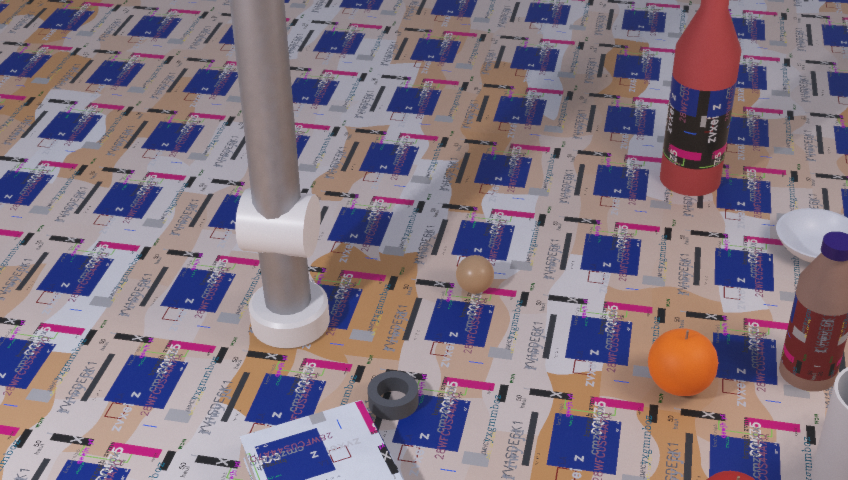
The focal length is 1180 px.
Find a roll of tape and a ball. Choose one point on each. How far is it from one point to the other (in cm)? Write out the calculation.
Roll of tape: at (393, 406), depth ≈ 115.9 cm
Ball: at (475, 274), depth ≈ 129.6 cm
Difference across the image ≈ 15.3 cm
Depth difference = 129.6 - 115.9 = 13.7 cm
Straight-line distance = sqrt(difference across the image^2 + depth difference^2) = sqrt(15.3^2 + 13.7^2) = 20.5 cm
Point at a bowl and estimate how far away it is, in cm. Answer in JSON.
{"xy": [808, 230], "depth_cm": 139.4}
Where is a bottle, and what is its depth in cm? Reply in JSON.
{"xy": [818, 319], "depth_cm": 113.6}
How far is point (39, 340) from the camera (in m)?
1.276
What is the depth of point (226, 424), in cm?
117.0
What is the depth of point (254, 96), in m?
1.095
